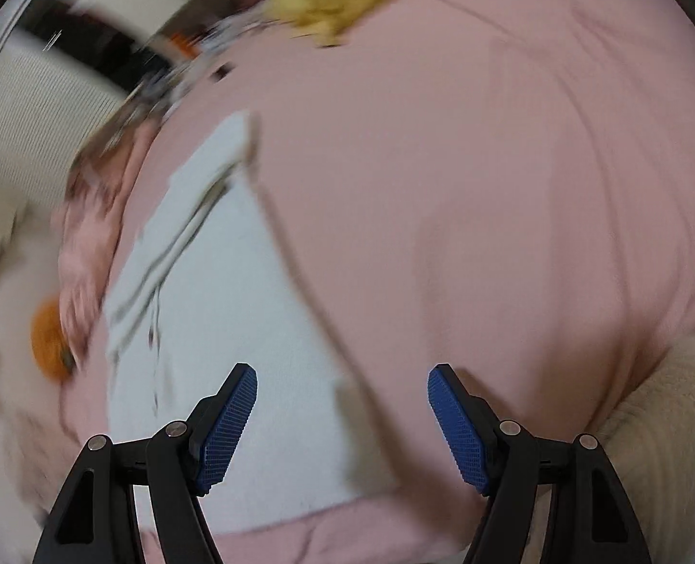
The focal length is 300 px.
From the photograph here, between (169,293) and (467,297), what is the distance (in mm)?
302

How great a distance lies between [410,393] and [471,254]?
0.071 meters

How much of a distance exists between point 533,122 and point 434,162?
7.1 cm

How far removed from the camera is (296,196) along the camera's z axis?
22.4cm

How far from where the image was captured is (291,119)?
280 mm

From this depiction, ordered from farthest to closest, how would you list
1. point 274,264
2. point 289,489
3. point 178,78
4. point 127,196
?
1. point 178,78
2. point 127,196
3. point 274,264
4. point 289,489

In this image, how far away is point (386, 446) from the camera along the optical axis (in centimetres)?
12.3

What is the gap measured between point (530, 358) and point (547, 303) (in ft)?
0.083

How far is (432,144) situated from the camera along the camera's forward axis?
0.550 ft

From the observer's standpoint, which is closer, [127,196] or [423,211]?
[423,211]

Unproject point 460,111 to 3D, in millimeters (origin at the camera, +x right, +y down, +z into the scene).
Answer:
(76, -114, 164)

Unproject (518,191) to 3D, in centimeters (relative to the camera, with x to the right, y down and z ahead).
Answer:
(8.8, -4.7, 12.9)

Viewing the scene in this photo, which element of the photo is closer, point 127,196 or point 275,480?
point 275,480

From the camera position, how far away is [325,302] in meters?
0.170

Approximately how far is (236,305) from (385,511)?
0.170 m

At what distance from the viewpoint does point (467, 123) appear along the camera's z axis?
158 mm

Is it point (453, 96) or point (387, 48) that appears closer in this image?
point (453, 96)

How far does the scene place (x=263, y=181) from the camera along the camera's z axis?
0.857ft

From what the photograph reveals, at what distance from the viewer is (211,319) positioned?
8.74 inches

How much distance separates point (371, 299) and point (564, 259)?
0.100 m

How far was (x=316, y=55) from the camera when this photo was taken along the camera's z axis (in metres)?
0.325

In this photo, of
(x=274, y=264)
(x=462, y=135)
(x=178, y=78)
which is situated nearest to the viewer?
(x=462, y=135)

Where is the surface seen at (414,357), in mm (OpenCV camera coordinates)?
(31, 35, 131)
